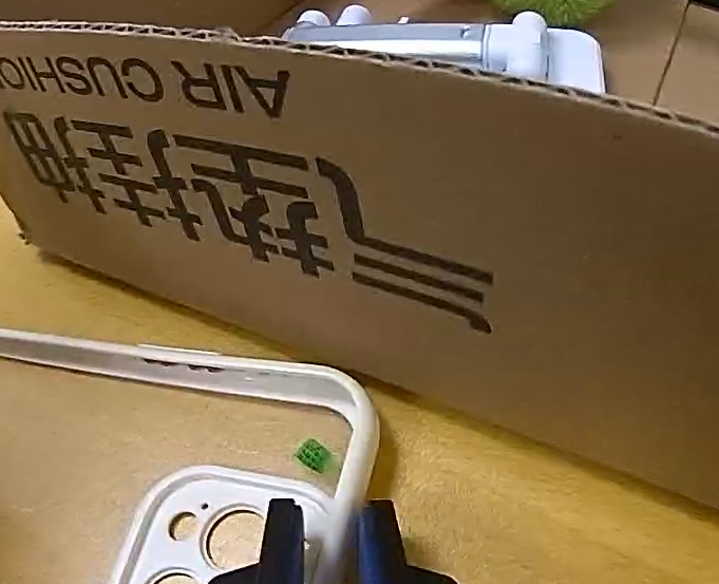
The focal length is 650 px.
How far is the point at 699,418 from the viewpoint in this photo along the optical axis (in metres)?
0.095

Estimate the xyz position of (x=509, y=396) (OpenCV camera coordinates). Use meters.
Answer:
(0.029, 0.019, 0.120)

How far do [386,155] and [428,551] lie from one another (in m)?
0.077

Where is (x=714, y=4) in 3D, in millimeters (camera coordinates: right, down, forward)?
(161, -132, 241)

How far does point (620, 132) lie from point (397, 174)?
34 millimetres

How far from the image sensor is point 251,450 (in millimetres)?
141

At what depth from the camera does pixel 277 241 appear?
12.2 centimetres

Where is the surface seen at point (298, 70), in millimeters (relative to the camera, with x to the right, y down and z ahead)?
(-8, -31, 88)

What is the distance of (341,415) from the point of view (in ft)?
0.472

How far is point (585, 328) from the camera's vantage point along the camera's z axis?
0.095 metres

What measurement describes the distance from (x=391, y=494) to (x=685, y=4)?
24.9cm

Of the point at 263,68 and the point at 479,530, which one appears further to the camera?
the point at 479,530

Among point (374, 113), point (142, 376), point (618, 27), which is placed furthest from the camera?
point (618, 27)

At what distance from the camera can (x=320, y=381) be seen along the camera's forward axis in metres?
0.144

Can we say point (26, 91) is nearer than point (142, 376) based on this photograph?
Yes

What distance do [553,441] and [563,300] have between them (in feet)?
0.137

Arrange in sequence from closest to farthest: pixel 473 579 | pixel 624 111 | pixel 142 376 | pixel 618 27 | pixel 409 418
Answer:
pixel 624 111, pixel 473 579, pixel 409 418, pixel 142 376, pixel 618 27

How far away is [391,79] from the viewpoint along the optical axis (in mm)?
81

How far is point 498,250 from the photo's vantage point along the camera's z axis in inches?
3.69

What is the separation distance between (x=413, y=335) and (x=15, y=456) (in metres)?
0.109

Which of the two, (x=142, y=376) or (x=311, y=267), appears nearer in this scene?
(x=311, y=267)

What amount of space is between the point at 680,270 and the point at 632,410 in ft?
0.111

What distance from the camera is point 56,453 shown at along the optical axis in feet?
0.486
